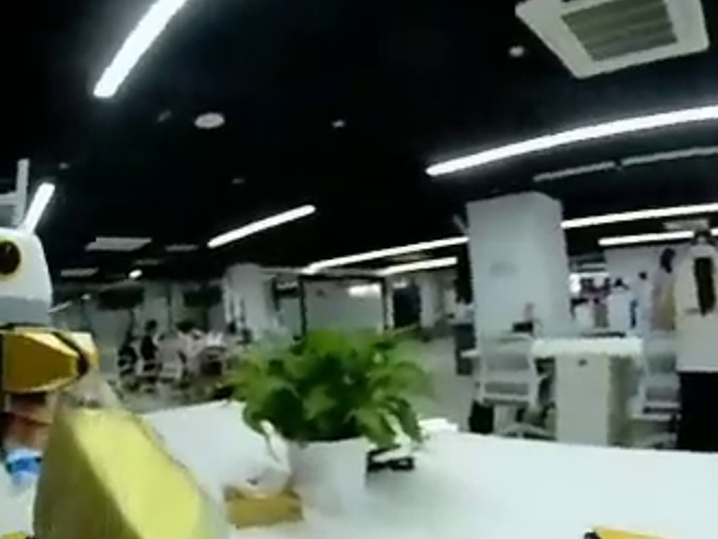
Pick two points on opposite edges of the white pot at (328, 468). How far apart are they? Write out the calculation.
Actual size ≈ 12.9 cm
Opposite edges: (293, 475), (365, 475)
Apparent size = 365 − 293 = 72 px
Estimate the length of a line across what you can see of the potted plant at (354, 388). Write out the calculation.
Actual size ≈ 26.6 cm
Opposite edges: (284, 440), (405, 351)
Apparent size = √((405 − 284)² + (440 − 351)²) = 150 px
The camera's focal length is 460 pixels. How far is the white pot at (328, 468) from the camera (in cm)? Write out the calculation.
Distance = focal length × actual size ÷ apparent size = 460 × 12.9 ÷ 72 = 82.4 cm
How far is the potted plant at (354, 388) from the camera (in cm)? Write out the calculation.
Distance = focal length × actual size ÷ apparent size = 460 × 26.6 ÷ 150 = 81.6 cm
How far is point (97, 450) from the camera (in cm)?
14.5
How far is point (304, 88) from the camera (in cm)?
293.2
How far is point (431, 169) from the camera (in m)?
4.271
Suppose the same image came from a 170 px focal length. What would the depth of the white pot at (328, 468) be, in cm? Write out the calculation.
Distance = focal length × actual size ÷ apparent size = 170 × 12.9 ÷ 72 = 30.5 cm
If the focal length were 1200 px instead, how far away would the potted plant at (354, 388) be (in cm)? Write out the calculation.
Distance = focal length × actual size ÷ apparent size = 1200 × 26.6 ÷ 150 = 212.8 cm
